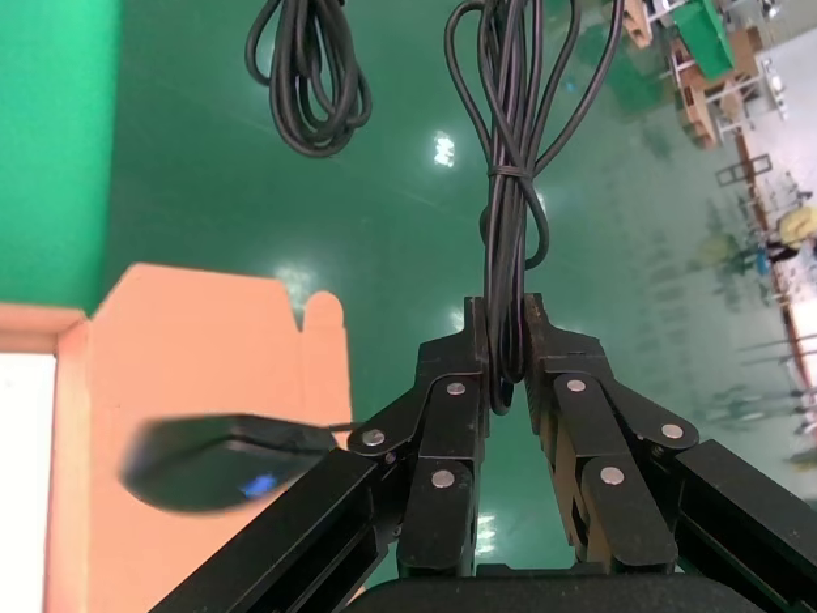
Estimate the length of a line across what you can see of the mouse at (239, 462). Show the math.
Physical size ≈ 7.7 cm
Edges: (239, 413), (239, 509)
Apparent size = 509 - 413 = 96 px
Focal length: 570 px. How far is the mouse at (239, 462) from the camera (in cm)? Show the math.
Distance from the camera = focal length · physical size / apparent size = 570 · 7.7 / 96 = 45.7 cm
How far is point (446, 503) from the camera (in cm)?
8.5
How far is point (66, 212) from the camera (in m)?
0.45
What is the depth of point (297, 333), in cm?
55.0
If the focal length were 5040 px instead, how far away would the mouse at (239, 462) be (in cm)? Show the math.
Distance from the camera = focal length · physical size / apparent size = 5040 · 7.7 / 96 = 404.2 cm
